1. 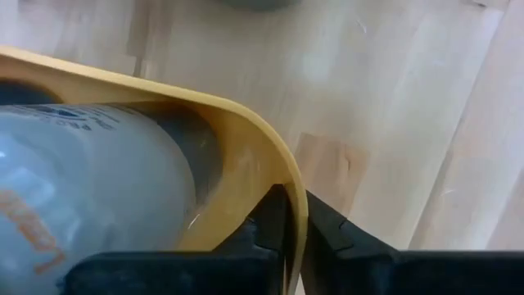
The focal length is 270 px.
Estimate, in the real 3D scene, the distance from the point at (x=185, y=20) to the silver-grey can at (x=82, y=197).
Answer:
0.118 m
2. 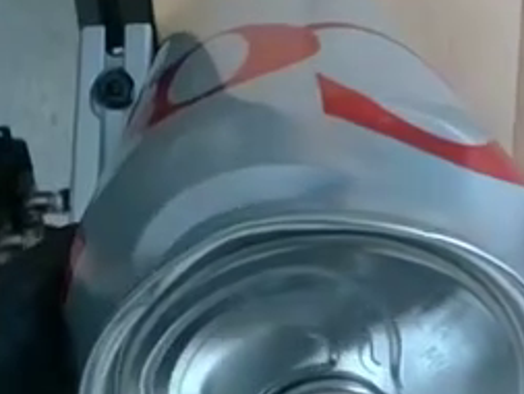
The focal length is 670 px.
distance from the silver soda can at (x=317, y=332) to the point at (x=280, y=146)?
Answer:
0.021 m
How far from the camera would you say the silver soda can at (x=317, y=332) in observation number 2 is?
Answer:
0.075 m
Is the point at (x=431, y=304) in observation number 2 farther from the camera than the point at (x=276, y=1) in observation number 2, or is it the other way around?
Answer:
the point at (x=276, y=1) in observation number 2
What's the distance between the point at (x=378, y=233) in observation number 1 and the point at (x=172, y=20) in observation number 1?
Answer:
0.176 m
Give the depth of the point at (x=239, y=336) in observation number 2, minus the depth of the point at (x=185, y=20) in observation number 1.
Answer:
-0.071 m
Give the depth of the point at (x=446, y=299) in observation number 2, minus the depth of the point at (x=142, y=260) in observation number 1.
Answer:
0.039 m
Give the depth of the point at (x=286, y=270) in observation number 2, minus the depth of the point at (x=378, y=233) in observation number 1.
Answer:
-0.095 m
